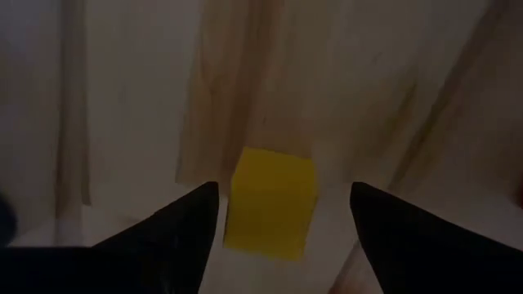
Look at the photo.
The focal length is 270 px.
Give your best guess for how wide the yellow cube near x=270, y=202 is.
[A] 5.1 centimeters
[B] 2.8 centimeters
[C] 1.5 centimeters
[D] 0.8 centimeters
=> B
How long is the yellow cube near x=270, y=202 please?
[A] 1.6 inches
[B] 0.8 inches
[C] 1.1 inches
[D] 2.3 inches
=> A
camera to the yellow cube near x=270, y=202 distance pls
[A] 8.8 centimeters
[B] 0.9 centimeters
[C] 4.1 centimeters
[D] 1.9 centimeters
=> A
